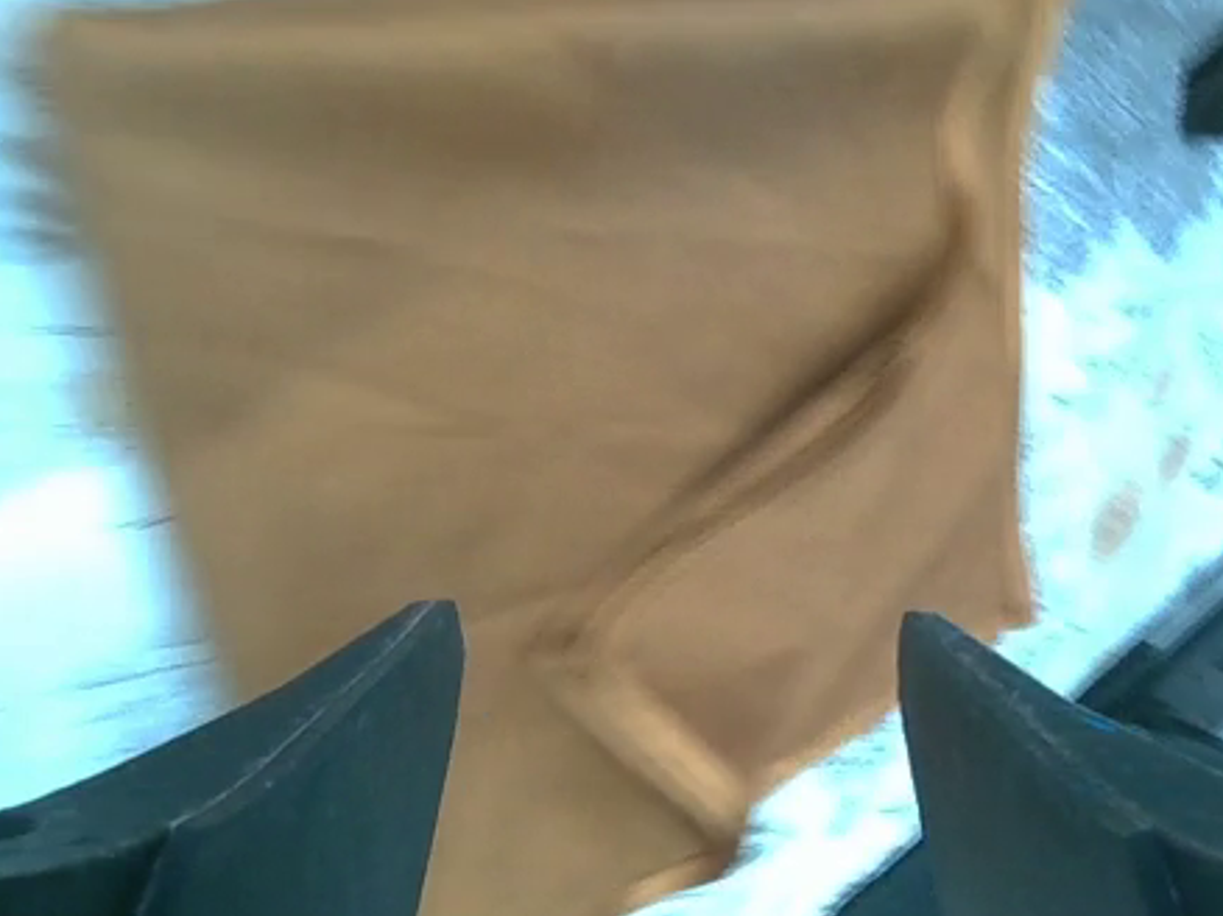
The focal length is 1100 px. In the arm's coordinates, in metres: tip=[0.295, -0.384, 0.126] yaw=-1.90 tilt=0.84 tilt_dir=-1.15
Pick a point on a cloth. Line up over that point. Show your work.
Cloth: at (568, 300)
Going straight down, the gripper lands at: (357, 450)
Gap right in the image ≈ 0.051 m
Gap up in the image ≈ 0.026 m
Image right, in the arm's axes = (cos(yaw), sin(yaw)) = (cos(-1.90), sin(-1.90)) = (-0.323, -0.946)
Image up, in the arm's axes = (-sin(yaw), cos(yaw)) = (0.946, -0.323)
Move = gap right × image right + gap up × image up = 0.051 × (-0.323, -0.946) + 0.026 × (0.946, -0.323) = (0.008, -0.057) m
Target = tip + move = (0.295, -0.384) + (0.008, -0.057) = (0.303, -0.441) m
Distance to move = √(0.008² + (-0.057)²) = 0.058 m
Lined up already (within 0.02 m)? 0.058 ≥ 0.02, so no
